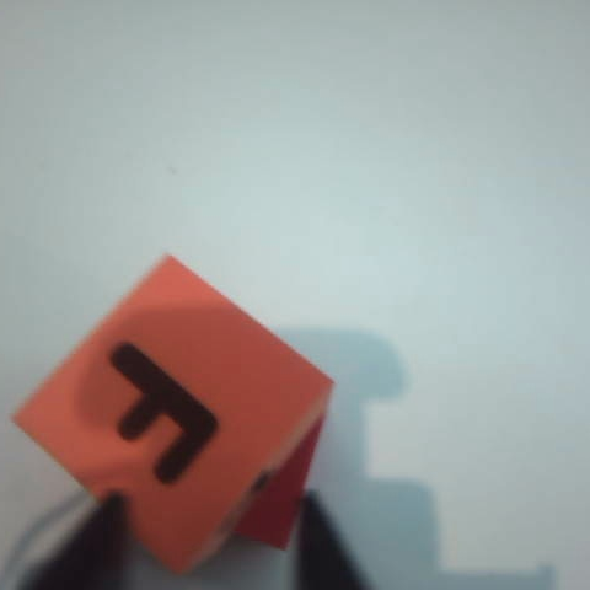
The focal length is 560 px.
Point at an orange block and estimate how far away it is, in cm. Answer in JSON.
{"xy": [180, 406], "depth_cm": 11.9}
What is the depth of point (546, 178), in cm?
24.1
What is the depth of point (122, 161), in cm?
25.9
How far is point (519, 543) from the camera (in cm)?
19.7
